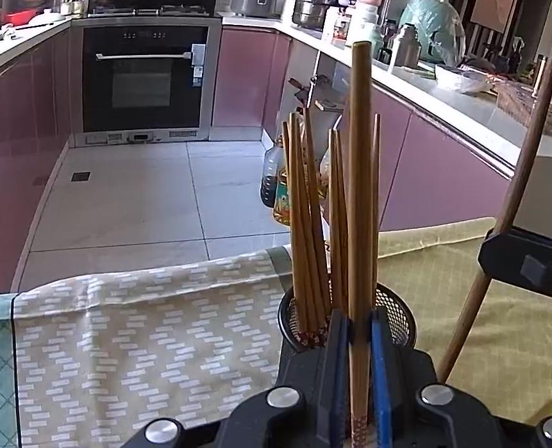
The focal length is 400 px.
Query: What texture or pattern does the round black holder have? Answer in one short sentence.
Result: It has a mesh pattern full of small holes.
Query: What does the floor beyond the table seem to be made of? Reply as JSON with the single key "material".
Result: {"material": "tile"}
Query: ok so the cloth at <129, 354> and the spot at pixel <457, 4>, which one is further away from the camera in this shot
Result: The spot at pixel <457, 4>
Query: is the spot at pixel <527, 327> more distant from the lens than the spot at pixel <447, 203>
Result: No
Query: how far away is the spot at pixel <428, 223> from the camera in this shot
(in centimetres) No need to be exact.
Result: 99 cm
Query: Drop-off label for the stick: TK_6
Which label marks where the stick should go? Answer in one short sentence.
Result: The stick should go to TK_6.
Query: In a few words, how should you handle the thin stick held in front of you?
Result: Grip gently and keep it upright.
